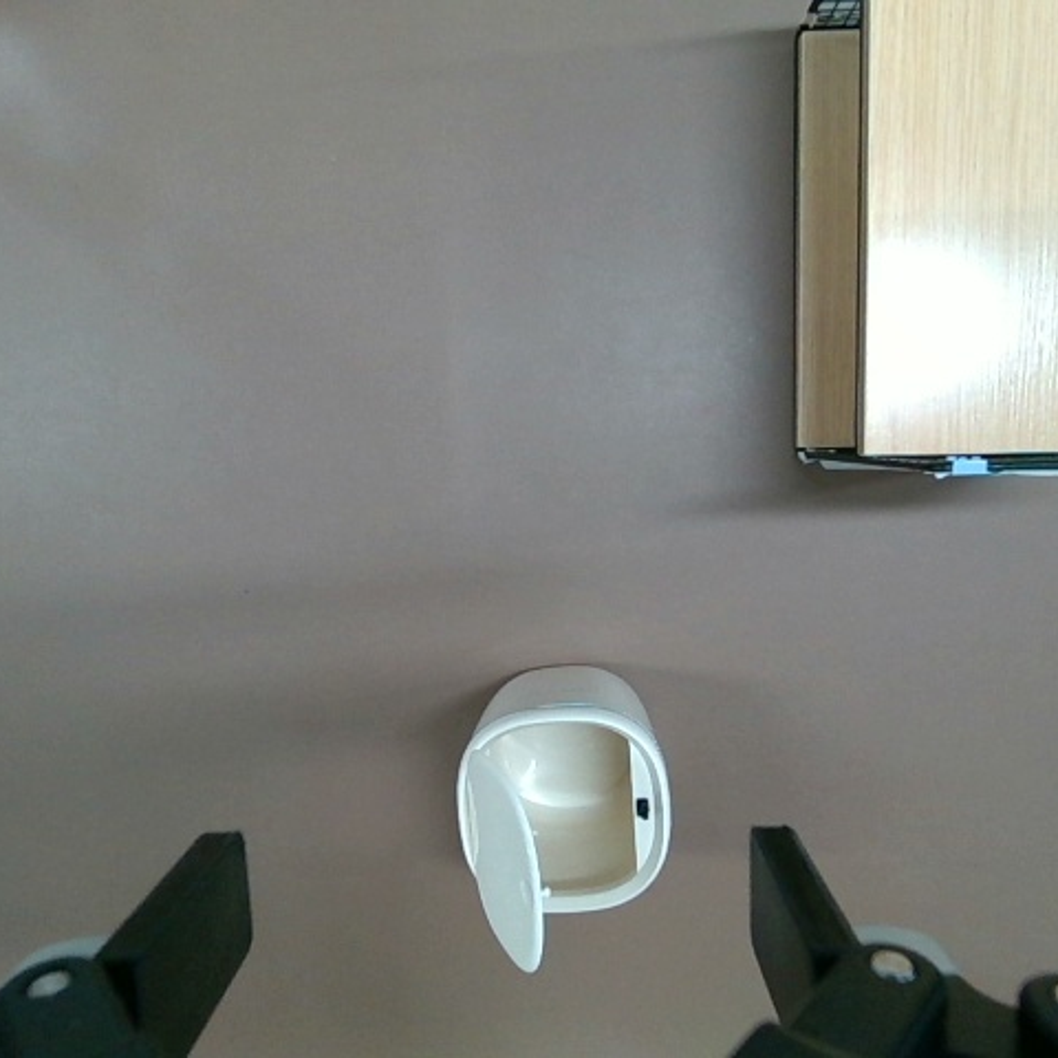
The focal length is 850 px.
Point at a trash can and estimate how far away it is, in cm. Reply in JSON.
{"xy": [563, 776], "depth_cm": 65.1}
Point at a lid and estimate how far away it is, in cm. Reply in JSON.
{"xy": [503, 849], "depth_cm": 51.9}
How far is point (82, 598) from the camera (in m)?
0.66
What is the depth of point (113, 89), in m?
0.62
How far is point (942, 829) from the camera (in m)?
0.67
